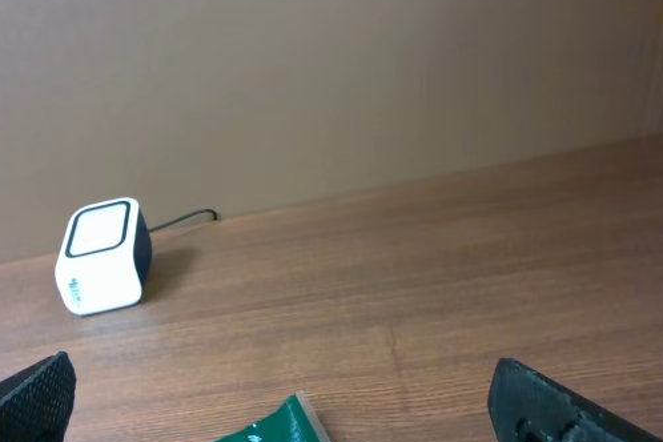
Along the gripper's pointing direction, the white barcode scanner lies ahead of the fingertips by 343 mm.
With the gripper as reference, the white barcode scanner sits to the left.
